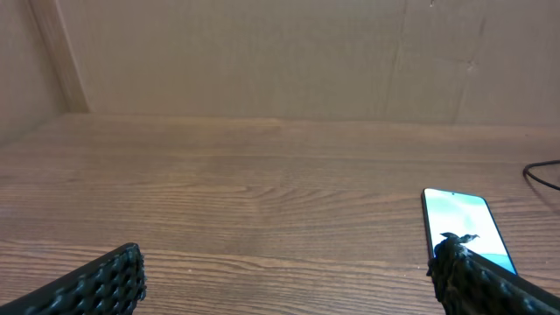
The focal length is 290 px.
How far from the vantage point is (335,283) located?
0.898 feet

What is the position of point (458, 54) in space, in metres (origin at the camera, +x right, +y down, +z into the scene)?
(0.338, -0.197, 0.536)

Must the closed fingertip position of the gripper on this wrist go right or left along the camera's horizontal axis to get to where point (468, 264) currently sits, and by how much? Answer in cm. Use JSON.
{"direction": "right", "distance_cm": 5.3}

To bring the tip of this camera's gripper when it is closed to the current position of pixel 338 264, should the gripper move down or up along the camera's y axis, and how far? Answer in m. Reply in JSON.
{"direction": "down", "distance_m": 0.076}

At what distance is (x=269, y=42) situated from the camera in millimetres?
552

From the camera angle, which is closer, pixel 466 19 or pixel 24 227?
pixel 24 227

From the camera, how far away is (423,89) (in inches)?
22.56

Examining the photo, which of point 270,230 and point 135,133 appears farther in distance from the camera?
point 135,133

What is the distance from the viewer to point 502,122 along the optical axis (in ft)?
1.94

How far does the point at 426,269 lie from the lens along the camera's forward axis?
286 mm

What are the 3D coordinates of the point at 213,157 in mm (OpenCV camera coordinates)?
(-112, -2, 478)

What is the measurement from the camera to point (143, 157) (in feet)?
1.57

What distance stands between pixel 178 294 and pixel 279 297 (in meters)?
0.09

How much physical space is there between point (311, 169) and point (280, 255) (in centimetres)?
17.3

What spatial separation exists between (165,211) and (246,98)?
32.4 cm

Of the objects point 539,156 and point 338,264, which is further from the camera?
point 539,156

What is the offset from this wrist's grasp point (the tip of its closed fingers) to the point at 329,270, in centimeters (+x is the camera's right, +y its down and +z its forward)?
(5.0, 8.0, 19.0)

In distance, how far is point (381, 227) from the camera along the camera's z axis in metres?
0.34

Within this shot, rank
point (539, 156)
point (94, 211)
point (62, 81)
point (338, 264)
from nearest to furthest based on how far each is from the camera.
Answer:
1. point (338, 264)
2. point (94, 211)
3. point (539, 156)
4. point (62, 81)

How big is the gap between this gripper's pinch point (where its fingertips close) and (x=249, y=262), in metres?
0.22

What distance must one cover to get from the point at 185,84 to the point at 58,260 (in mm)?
408

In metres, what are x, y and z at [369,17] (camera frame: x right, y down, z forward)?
(0.163, -0.257, 0.518)

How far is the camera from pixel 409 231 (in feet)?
1.09

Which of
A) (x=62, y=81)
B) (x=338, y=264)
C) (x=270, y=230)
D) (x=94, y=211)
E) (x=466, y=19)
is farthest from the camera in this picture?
(x=62, y=81)

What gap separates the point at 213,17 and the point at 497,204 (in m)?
0.55

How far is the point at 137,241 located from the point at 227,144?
239 millimetres

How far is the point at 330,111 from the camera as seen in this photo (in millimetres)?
611
